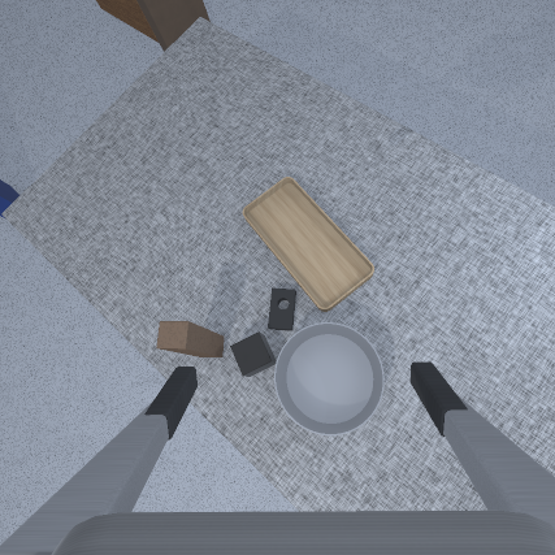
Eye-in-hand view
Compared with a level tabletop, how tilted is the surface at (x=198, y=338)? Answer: 90 degrees.
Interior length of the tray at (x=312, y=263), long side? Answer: 0.22 metres.
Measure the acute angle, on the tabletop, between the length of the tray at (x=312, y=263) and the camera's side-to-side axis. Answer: 53 degrees.
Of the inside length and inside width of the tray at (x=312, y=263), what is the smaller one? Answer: 0.10 metres.
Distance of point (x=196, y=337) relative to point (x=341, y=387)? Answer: 0.22 metres.
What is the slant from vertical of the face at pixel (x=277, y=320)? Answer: 89 degrees.
